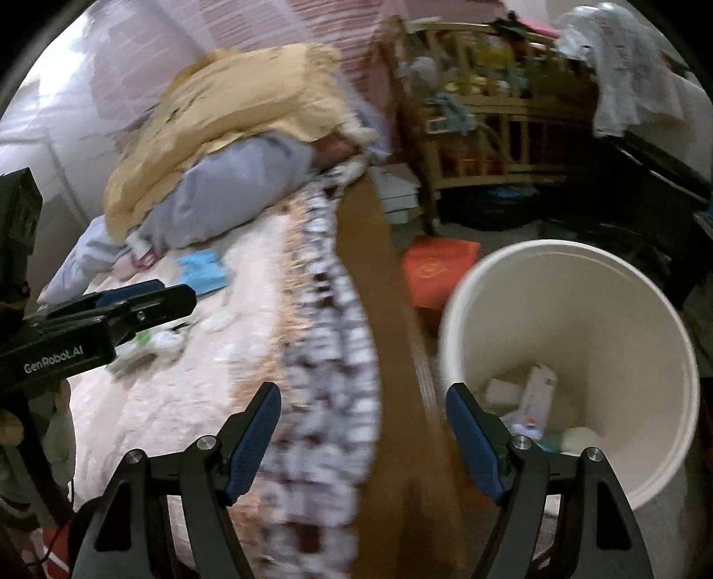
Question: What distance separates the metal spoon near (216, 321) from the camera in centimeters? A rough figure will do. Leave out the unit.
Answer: Not in view

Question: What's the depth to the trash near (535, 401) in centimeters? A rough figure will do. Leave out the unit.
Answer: 32

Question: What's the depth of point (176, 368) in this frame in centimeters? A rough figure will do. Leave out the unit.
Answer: 25

